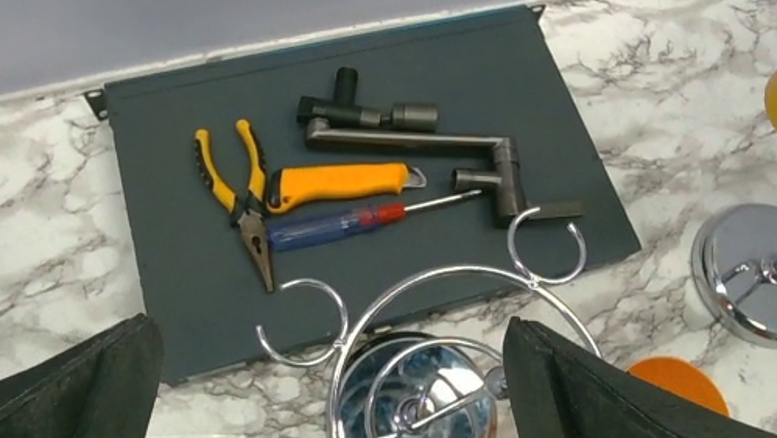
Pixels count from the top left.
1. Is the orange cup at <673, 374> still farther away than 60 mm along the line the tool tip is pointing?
yep
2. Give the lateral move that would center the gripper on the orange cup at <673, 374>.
right 220 mm
